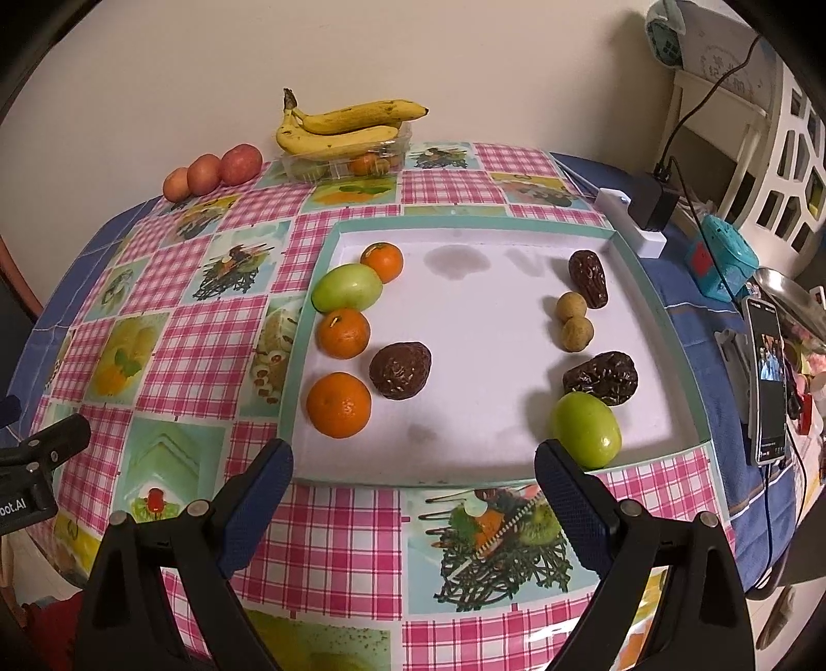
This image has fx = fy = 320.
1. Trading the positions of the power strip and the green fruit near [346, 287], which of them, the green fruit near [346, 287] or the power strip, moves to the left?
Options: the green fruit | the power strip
the power strip
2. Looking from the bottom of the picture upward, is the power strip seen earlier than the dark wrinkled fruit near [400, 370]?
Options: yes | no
no
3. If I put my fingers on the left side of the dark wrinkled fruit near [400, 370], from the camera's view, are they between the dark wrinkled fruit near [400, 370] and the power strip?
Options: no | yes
no
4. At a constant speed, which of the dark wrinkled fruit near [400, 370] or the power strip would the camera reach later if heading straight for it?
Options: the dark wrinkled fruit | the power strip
the power strip
